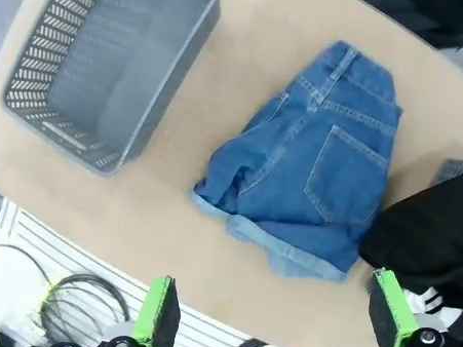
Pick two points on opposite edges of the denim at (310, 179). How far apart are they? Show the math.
Physical span ≈ 31.0 cm
Edge pixels: (256, 243), (393, 83)
Span in pixels = √((393 − 256)² + (243 − 83)²) = 211 px
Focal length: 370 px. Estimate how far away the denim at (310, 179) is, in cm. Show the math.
Distance from the camera = focal length × physical span / span in pixels = 370 × 31.0 / 211 = 54.4 cm
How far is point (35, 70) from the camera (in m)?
0.48
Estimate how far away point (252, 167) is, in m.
0.55
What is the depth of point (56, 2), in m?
0.44
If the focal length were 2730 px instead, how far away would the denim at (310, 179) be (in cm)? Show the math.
Distance from the camera = focal length × physical span / span in pixels = 2730 × 31.0 / 211 = 401.1 cm
